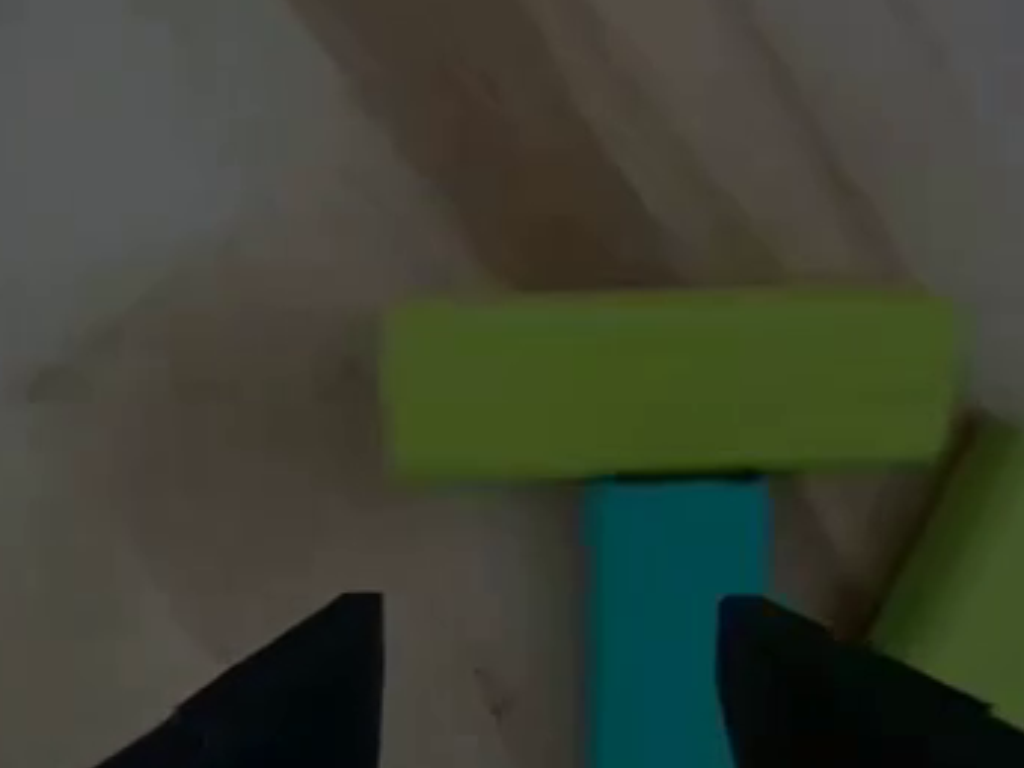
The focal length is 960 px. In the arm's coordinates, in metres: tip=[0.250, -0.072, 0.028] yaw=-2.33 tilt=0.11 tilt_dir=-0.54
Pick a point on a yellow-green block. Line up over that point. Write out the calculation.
Yellow-green block: at (669, 384)
Where the gripper would land: (536, 529)
Offset right in the picture ≈ 0.016 m
Offset up in the picture ≈ 0.025 m
Picture right, in the arm's axes = (cos(yaw), sin(yaw)) = (cos(-2.33), sin(-2.33)) = (-0.688, -0.725)
Picture up, in the arm's axes = (-sin(yaw), cos(yaw)) = (0.725, -0.688)
Move = offset right × picture right + offset up × picture up = 0.016 × (-0.688, -0.725) + 0.025 × (0.725, -0.688) = (0.007, -0.029) m
New position = tip + move = (0.250, -0.072) + (0.007, -0.029) = (0.257, -0.101) m
Distance to move = √(0.007² + (-0.029)²) = 0.030 m
Lined up before the move (within 0.02 m)? 0.030 ≥ 0.02, so no
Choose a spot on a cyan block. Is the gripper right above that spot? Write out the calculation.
Cyan block: at (669, 704)
Where the gripper would land: (536, 529)
Offset right in the picture ≈ 0.019 m
Offset up in the picture ≈ -0.022 m
Picture right, in the arm's axes = (cos(yaw), sin(yaw)) = (cos(-2.33), sin(-2.33)) = (-0.688, -0.725)
Picture up, in the arm's axes = (-sin(yaw), cos(yaw)) = (0.725, -0.688)
Move = offset right × picture right + offset up × picture up = 0.019 × (-0.688, -0.725) + (-0.022) × (0.725, -0.688) = (-0.029, 0.001) m
New position = tip + move = (0.250, -0.072) + (-0.029, 0.001) = (0.221, -0.071) m
Distance to move = √((-0.029)² + 0.001²) = 0.029 m
Lined up (within 0.02 m)? 0.029 ≥ 0.02, so no
